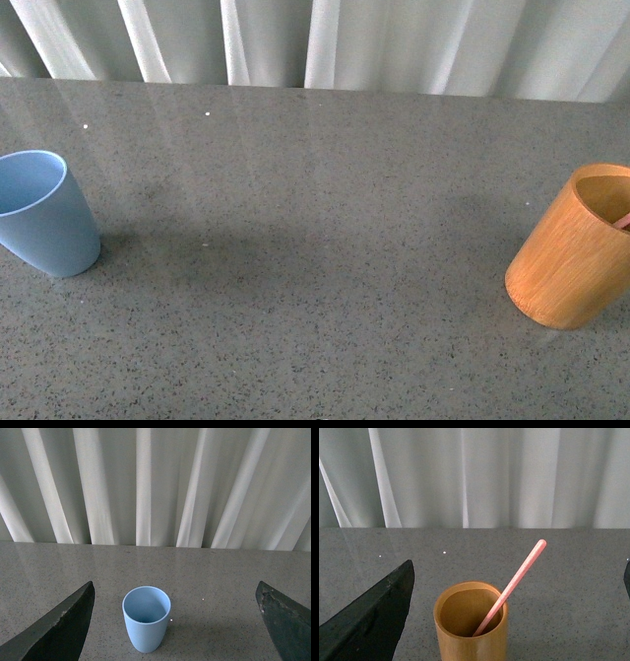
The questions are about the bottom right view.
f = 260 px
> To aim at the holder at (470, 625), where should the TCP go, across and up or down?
left: 3.7 cm, then down: 22.6 cm
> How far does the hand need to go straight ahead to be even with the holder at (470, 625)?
13.6 cm
